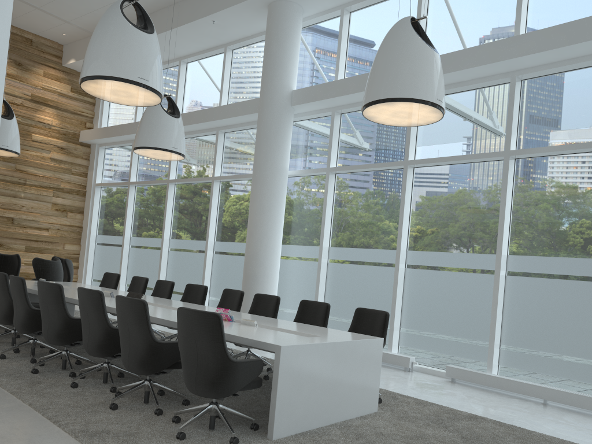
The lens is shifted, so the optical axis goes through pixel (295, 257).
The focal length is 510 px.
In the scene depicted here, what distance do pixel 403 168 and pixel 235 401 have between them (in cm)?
475

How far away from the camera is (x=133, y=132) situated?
12564 millimetres

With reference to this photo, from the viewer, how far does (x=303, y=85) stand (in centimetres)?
992

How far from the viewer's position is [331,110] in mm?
9177

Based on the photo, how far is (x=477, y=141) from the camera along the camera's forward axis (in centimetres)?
742

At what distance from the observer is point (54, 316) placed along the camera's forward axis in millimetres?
5357

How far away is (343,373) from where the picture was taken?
181 inches

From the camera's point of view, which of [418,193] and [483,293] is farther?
[418,193]

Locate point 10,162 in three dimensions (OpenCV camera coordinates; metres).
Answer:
(-7.12, -2.36, 12.77)

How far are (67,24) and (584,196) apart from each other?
11853mm

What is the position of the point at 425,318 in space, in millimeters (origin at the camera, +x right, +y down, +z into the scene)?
(1965, 928, 7763)

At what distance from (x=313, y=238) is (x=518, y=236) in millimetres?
3700

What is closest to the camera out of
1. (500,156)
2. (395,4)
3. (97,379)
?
(97,379)

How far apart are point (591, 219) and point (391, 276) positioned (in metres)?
2.96

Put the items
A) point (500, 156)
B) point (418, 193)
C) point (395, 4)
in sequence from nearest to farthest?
1. point (500, 156)
2. point (418, 193)
3. point (395, 4)

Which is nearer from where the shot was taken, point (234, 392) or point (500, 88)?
point (234, 392)

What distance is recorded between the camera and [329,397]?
446cm

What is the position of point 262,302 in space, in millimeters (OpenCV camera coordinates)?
(-454, 606, 6888)

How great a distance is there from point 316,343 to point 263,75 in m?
6.52

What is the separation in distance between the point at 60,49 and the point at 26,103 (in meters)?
1.79

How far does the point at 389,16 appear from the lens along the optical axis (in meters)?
8.69

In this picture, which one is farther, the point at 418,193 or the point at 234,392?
the point at 418,193

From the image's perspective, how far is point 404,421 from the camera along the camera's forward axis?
4.79 metres
